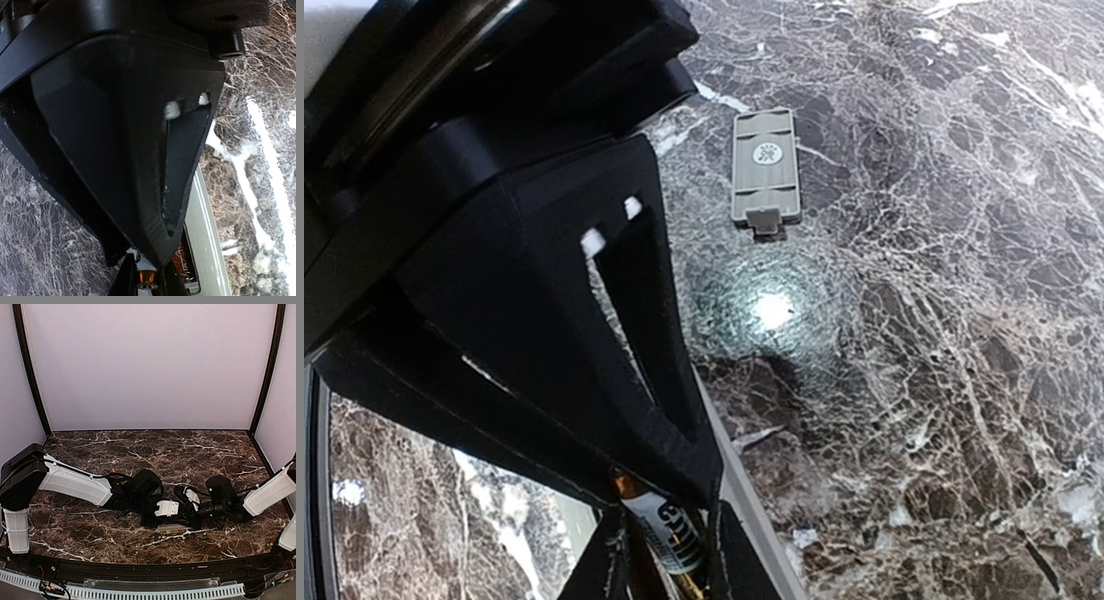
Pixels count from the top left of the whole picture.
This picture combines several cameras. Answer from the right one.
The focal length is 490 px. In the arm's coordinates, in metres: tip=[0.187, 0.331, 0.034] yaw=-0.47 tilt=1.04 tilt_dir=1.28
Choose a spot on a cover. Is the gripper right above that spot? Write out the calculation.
Cover: at (766, 168)
Going straight down, the gripper lands at: (700, 529)
Error right in the picture ≈ 0.030 m
Error up in the picture ≈ 0.120 m
Picture right, in the arm's axes = (cos(yaw), sin(yaw)) = (cos(-0.47), sin(-0.47)) = (0.892, -0.453)
Picture up, in the arm's axes = (-sin(yaw), cos(yaw)) = (0.453, 0.892)
Move = error right × picture right + error up × picture up = 0.030 × (0.892, -0.453) + 0.120 × (0.453, 0.892) = (0.081, 0.093) m
Goal = tip + move = (0.187, 0.331) + (0.081, 0.093) = (0.268, 0.424) m
Distance to move = √(0.081² + 0.093²) = 0.123 m
Lined up (within 0.02 m)? 0.123 ≥ 0.02, so no
